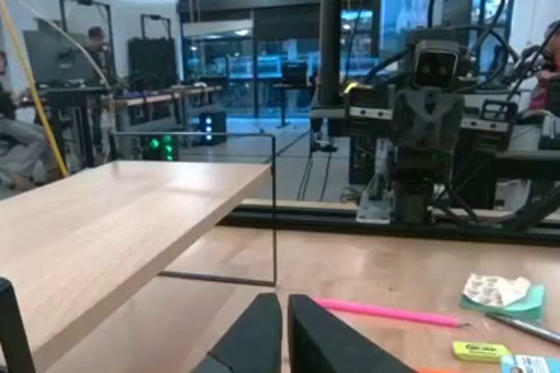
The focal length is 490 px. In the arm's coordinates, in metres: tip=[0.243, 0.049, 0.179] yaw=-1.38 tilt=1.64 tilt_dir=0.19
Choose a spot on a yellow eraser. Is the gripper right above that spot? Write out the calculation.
Yellow eraser: pixel (471, 351)
Where the gripper would land: below the picture
Gap right in the picture: about 0.188 m
Gap up in the picture: about 0.281 m
Picture right, in the arm's axes = (cos(yaw), sin(yaw)) = (cos(-1.38), sin(-1.38)) = (0.190, -0.982)
Picture up, in the arm's axes = (-sin(yaw), cos(yaw)) = (0.982, 0.190)
Move = gap right * picture right + gap up * picture up = 0.188 * (0.190, -0.982) + 0.281 * (0.982, 0.190) = (0.312, -0.131) m
Target = tip + move = (0.243, 0.049) + (0.312, -0.131) = (0.555, -0.082) m
Distance to move = sqrt(0.312^2 + (-0.131)^2) = 0.338 m
Lined up (within 0.02 m)? 0.338 >= 0.02, so no
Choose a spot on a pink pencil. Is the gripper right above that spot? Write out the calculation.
Pink pencil: pixel (389, 312)
Where the gripper would land: below the picture
Gap right in the picture: about 0.138 m
Gap up in the picture: about 0.360 m
Picture right, in the arm's axes = (cos(yaw), sin(yaw)) = (cos(-1.38), sin(-1.38)) = (0.190, -0.982)
Picture up, in the arm's axes = (-sin(yaw), cos(yaw)) = (0.982, 0.190)
Move = gap right * picture right + gap up * picture up = 0.138 * (0.190, -0.982) + 0.360 * (0.982, 0.190) = (0.380, -0.067) m
Target = tip + move = (0.243, 0.049) + (0.380, -0.067) = (0.623, -0.018) m
Distance to move = sqrt(0.380^2 + (-0.067)^2) = 0.386 m
Lined up (within 0.02 m)? 0.386 >= 0.02, so no
